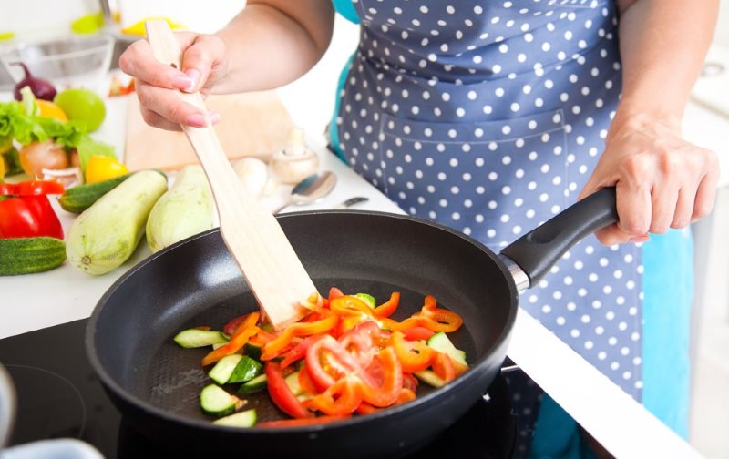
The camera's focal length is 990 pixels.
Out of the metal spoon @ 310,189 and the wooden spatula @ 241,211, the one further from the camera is the metal spoon.
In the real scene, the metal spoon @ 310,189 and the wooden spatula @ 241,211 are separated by 24.1 centimetres, point to point.
